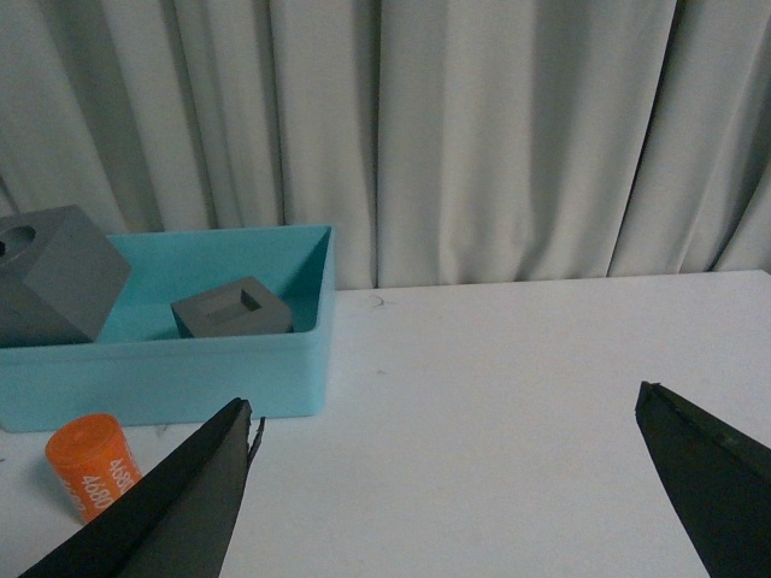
[request] Pushing the orange plastic cylinder seen at (89, 456) leftward: does that bring it nearer the image centre?
[reply] no
[request] Splitting the photo down the middle, which half would be safe to throw away if the orange plastic cylinder seen at (89, 456) is needed, right or left?
[reply] right
[request] If the box seen at (68, 384) were slid straight up to the top edge of the photo, would it still be in the left half?
[reply] yes
